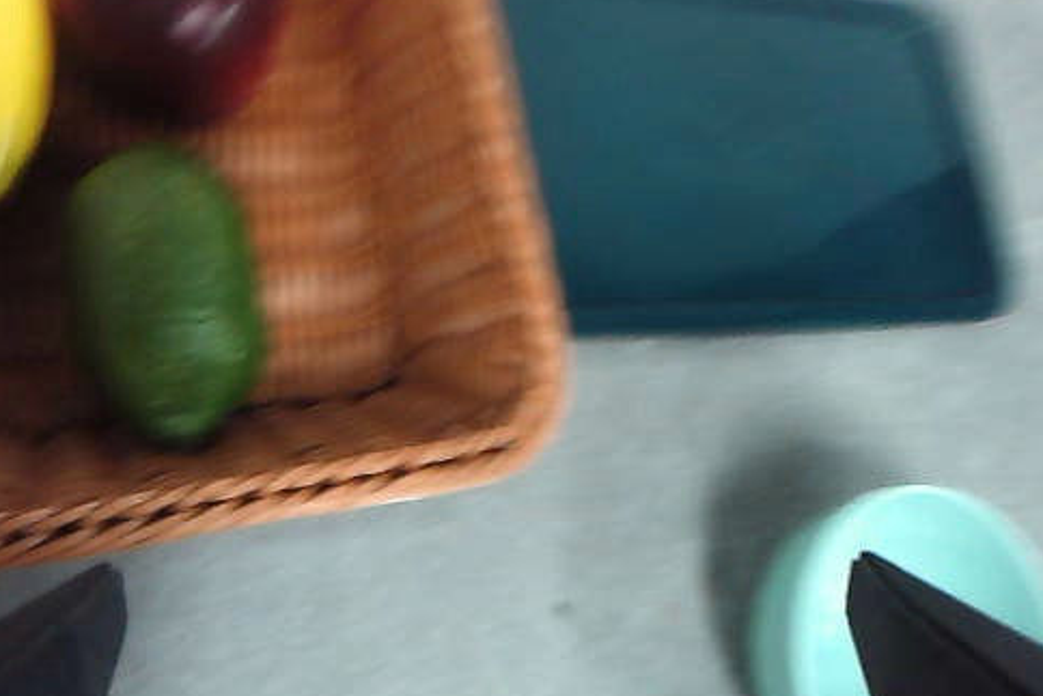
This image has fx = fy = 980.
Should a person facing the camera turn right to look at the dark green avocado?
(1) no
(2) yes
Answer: 2
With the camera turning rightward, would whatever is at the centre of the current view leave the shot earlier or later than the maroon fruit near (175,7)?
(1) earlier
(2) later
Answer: 2
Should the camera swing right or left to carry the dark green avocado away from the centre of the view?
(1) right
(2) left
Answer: 1
